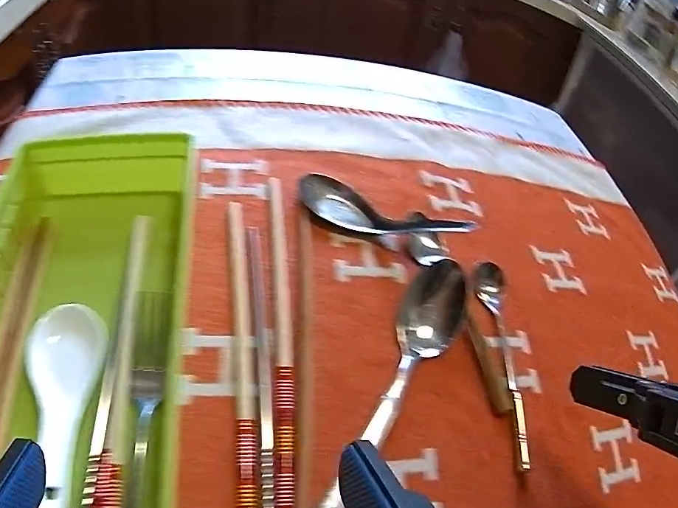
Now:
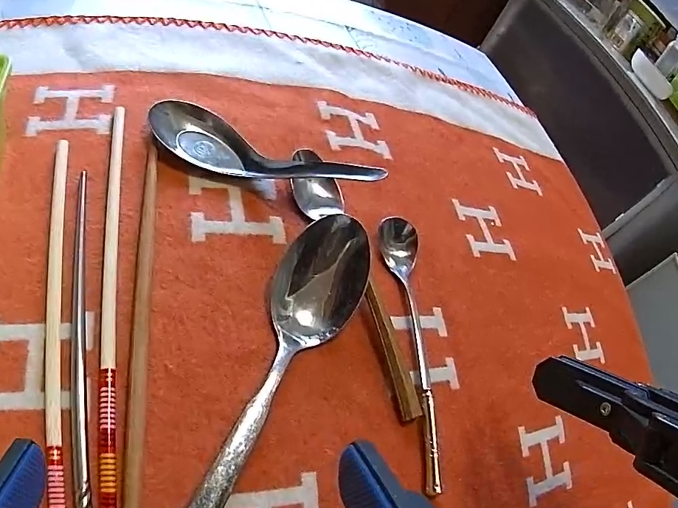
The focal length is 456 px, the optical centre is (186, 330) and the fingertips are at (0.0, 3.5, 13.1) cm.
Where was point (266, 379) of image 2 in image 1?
[396, 380]
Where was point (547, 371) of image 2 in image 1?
[580, 376]
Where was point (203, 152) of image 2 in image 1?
[340, 215]
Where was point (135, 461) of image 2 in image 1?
[304, 433]
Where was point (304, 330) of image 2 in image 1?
[422, 345]
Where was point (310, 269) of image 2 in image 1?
[424, 300]
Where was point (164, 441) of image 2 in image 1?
[325, 420]
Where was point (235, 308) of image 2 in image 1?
[372, 328]
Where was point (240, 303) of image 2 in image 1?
[375, 325]
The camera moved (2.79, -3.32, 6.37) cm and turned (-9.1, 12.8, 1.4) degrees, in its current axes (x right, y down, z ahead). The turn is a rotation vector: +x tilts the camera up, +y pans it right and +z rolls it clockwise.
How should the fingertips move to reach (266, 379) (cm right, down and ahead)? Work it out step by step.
Match in image 1: (396, 380)
Lens distortion: large, but it mostly cancels out here
With the camera's turn undone = (396, 380) rotated by (9.1, -12.8, -1.4) degrees = (282, 303)
Disparity in y = 303 - 379 = -76 px
Pixels from centre = 303 - 330 = -27 px
Depth = (focal length * move down - pixels from centre * move ahead) / disparity = (456 * (-3.32) - (-27) * 6.37) / (-76) = (-1513.92 - (-171.99)) / (-76) = -1341.93 / (-76) = 17.7 cm
Right of the camera = (x - centre x) * depth / focal length = (266 - 186) * 17.7 / 456 = 3.1 cm
Down from the camera = (y - centre y) * depth / focal length = (379 - 330) * 17.7 / 456 = 1.9 cm
Offset = (right, down, depth) - fingertips = (3.1, 1.9, 17.7) - (0.0, 3.5, 13.1) = (3.1, -1.6, 4.6) cm
If I closed now, would that point be between the fingertips? no
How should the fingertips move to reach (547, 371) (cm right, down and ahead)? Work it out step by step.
Match in image 1: (580, 376)
Lens distortion: too large to triangulate
Depth by eye ≈ 14.6 cm
Right of the camera ≈ 15.1 cm
Down from the camera ≈ 1.7 cm
Offset = (right, down, depth) - fingertips = (15.1, 1.7, 14.6) - (0.0, 3.5, 13.1) = (15.1, -1.8, 1.5) cm
If I closed now, would that point be between the fingertips? no
